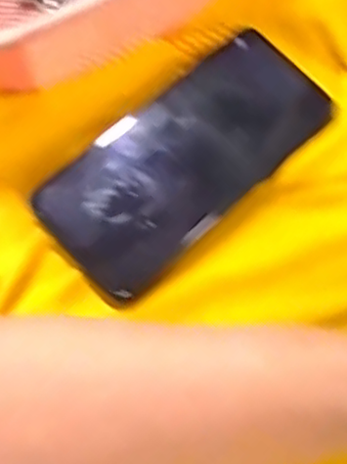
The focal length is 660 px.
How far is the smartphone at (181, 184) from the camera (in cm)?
35.3
